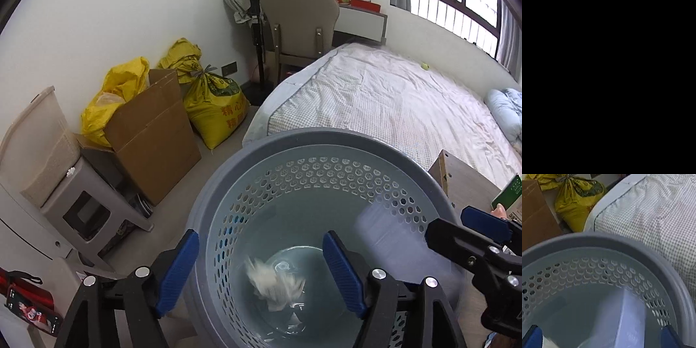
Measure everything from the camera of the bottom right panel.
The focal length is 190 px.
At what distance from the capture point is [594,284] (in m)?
0.294

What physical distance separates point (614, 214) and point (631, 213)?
1.68 inches

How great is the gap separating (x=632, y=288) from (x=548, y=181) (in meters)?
1.060

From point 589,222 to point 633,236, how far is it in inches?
6.62

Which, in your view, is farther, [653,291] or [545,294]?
[545,294]

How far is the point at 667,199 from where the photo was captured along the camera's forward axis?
1.489 ft

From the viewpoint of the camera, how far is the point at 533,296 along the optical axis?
0.277 meters

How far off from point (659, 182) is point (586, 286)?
40.9 cm

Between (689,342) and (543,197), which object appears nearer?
(689,342)

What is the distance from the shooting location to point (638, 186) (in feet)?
1.772

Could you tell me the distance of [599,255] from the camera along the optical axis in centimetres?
25.2

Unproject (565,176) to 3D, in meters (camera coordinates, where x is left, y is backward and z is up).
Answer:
(0.271, -1.103, 0.550)

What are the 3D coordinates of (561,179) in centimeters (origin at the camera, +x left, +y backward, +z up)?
(29.8, -109.7, 52.7)

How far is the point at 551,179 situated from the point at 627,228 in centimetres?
87.8

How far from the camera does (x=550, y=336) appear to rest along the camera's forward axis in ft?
1.055

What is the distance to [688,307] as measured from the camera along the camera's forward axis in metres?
0.146

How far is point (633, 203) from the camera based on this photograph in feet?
1.563

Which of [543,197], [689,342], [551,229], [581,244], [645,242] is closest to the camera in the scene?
[689,342]

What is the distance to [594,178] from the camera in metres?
1.479

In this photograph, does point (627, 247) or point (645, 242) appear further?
point (645, 242)

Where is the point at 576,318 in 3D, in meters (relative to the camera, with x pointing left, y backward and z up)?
(0.062, -0.344, -0.110)

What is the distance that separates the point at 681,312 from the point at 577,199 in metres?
1.147

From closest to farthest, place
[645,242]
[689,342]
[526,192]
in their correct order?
[689,342], [645,242], [526,192]
